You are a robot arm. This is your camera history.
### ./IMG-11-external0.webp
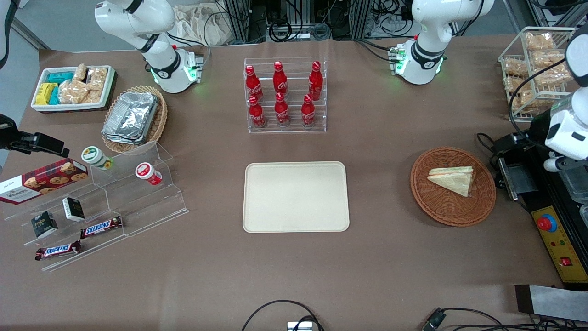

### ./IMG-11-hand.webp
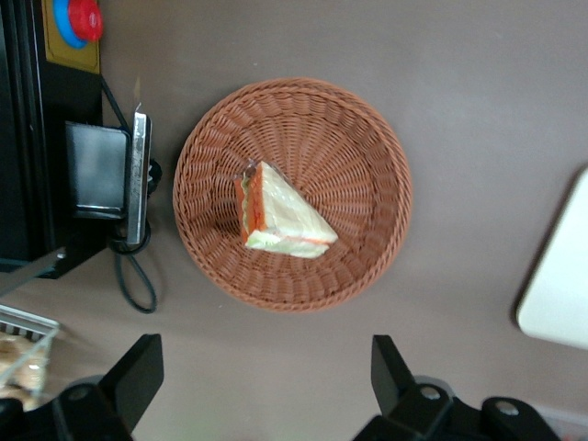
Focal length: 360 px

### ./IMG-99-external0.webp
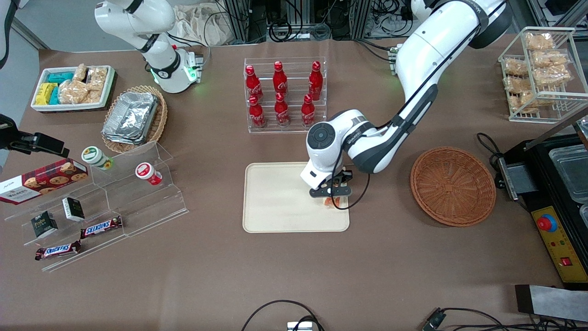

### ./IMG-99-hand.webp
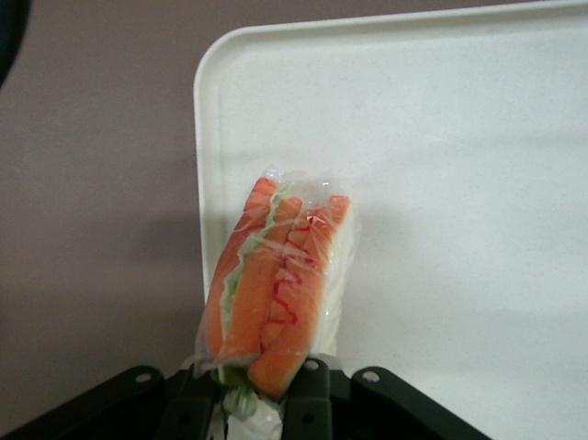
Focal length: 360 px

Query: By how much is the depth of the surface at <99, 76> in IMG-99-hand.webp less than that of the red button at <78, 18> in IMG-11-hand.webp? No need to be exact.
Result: 13 centimetres.
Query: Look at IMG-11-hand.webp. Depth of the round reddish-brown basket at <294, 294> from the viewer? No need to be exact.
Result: 49 centimetres.
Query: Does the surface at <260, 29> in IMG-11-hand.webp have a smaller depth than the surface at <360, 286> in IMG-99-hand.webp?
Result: No.
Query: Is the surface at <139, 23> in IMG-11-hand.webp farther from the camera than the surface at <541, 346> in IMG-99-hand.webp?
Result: Yes.
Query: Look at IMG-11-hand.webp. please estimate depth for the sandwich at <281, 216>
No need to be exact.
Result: 39 centimetres.
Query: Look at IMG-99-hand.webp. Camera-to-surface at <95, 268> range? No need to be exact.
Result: 25 centimetres.
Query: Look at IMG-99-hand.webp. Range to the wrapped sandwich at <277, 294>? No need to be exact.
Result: 13 centimetres.
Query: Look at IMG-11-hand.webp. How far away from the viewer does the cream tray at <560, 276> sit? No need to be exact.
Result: 52 centimetres.
